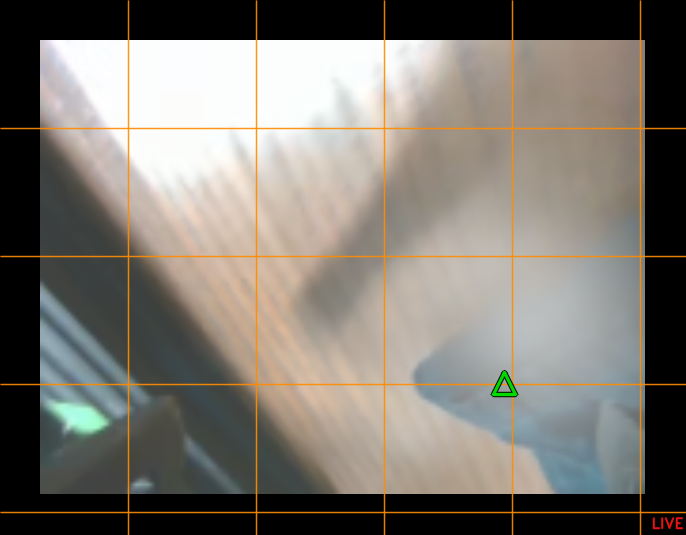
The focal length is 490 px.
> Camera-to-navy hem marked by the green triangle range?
Approximately 4 inches.
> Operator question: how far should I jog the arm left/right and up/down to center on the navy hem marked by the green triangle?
1 inch to the right and 0 inches up, then it's aligned.
